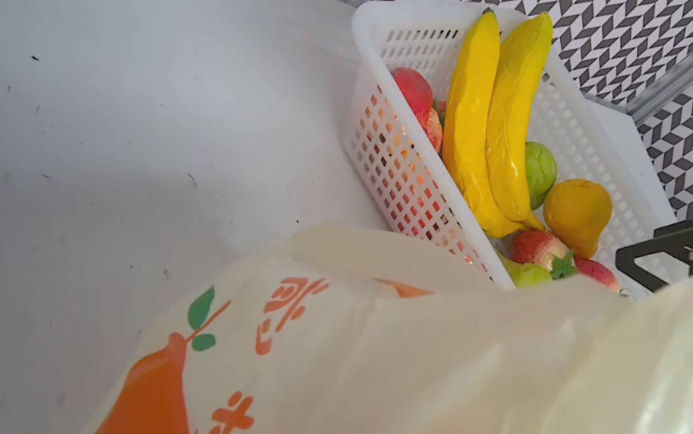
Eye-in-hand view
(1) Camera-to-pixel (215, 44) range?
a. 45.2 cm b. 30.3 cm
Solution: a
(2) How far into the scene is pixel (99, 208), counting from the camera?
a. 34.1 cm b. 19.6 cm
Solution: a
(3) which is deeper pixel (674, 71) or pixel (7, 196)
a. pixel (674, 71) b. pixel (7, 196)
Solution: a
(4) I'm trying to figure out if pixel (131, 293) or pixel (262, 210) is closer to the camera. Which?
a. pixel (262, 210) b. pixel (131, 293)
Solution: b
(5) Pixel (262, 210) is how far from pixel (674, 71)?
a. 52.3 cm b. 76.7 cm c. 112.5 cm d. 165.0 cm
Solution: b
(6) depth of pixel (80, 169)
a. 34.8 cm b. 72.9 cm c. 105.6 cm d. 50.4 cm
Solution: a
